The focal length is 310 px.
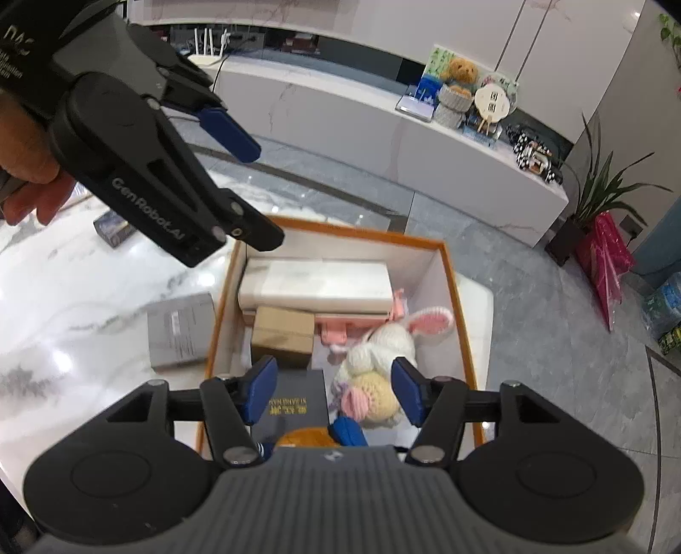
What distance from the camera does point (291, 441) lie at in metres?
0.21

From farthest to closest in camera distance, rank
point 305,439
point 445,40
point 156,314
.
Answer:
point 445,40 > point 156,314 > point 305,439

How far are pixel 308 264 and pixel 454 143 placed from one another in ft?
3.61

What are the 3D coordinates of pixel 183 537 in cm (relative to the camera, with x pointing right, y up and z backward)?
(-2.2, -3.7, -3.3)

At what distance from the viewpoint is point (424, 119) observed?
1107 mm

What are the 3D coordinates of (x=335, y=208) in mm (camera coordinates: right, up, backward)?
(6, 304, -1169)

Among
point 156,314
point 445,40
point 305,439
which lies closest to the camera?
point 305,439

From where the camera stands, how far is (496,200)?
1.27 metres

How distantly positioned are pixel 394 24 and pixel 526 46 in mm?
575

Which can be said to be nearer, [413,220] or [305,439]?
[305,439]

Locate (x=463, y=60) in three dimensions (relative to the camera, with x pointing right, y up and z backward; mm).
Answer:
(540, 955, -1000)

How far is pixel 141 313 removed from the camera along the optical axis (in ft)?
1.08

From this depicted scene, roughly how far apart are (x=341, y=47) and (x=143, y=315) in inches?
54.11

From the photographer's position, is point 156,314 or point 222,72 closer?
point 156,314

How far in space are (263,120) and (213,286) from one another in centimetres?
110.5

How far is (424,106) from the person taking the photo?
3.781 feet

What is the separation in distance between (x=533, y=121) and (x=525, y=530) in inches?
64.91

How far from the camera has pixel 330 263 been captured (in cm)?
32.6

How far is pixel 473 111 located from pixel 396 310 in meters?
1.26

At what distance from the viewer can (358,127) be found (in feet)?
3.83

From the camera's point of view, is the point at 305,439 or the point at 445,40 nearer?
the point at 305,439

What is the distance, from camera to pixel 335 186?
4.010 feet

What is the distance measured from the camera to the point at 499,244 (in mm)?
1236
